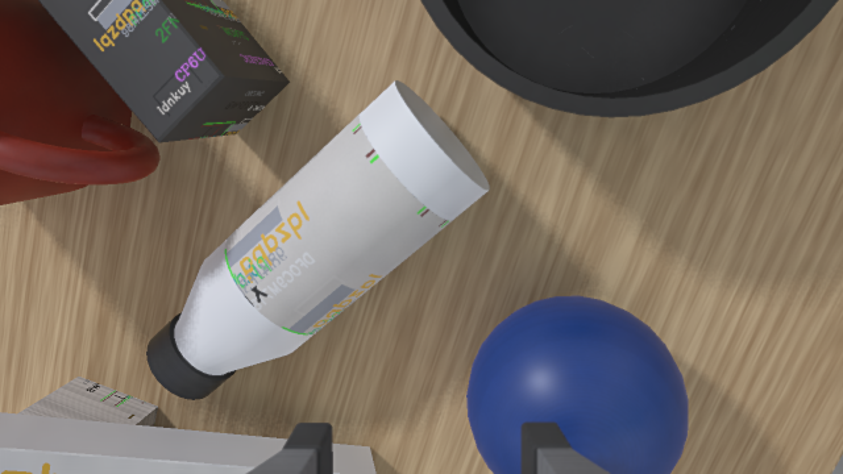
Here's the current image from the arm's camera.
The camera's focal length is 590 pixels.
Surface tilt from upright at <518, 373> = 40 deg
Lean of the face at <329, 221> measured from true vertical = 85 deg
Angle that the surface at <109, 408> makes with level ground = 90 deg
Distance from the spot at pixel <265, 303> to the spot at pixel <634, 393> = 11.1cm
